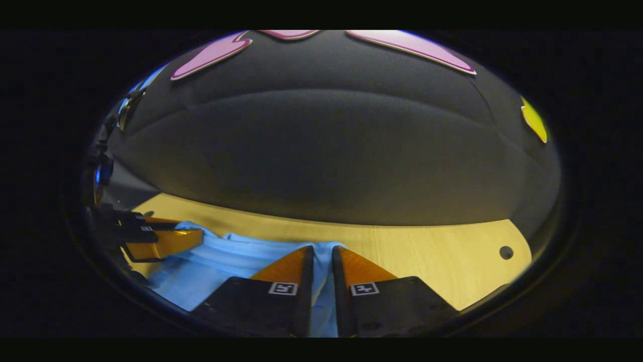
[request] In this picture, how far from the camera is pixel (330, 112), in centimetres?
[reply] Roughly 13.5 centimetres
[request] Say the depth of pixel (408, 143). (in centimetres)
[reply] Roughly 14.7 centimetres
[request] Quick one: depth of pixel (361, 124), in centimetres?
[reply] Roughly 14.1 centimetres
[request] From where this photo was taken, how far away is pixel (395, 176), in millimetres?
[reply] Roughly 186 millimetres
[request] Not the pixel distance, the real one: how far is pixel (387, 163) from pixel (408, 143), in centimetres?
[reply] Roughly 4.1 centimetres
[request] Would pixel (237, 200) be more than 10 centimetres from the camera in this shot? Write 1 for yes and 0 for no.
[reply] 1
